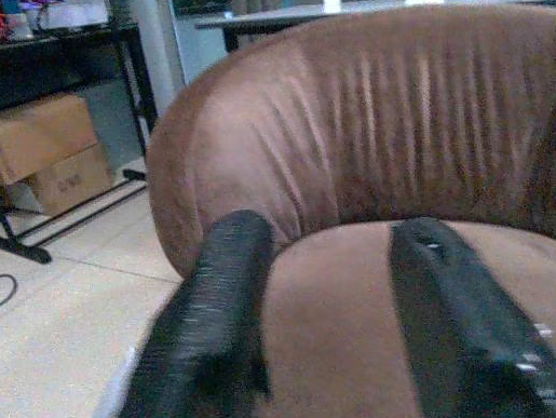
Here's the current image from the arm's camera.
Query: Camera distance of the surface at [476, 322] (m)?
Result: around 0.065 metres
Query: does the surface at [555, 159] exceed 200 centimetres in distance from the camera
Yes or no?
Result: no
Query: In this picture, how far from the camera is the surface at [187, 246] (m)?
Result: around 0.660 metres
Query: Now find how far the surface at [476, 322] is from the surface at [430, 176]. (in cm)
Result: around 75.3 centimetres
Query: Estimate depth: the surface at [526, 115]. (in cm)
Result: around 69.9 centimetres
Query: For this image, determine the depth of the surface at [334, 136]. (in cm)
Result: around 77.9 centimetres
